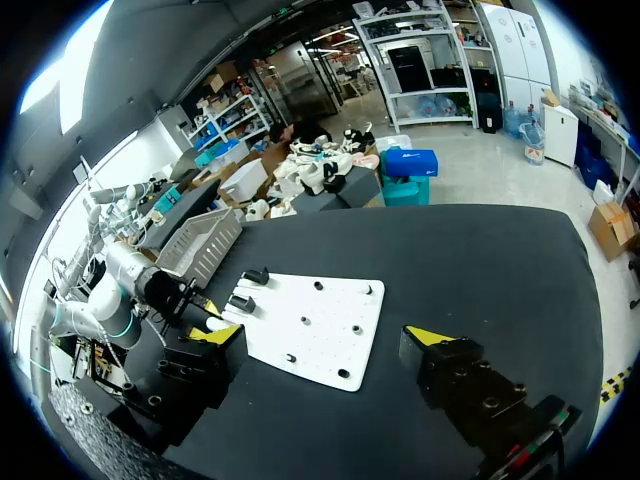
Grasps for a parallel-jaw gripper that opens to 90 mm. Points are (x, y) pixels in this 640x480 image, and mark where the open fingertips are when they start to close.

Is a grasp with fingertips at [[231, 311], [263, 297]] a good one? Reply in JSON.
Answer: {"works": false, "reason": "blocked"}

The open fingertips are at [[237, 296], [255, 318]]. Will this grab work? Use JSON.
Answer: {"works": true}

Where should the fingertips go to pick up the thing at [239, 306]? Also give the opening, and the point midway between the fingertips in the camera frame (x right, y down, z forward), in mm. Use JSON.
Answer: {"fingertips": [[240, 320], [252, 293]], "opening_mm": 55, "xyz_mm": [-141, 101, 356]}

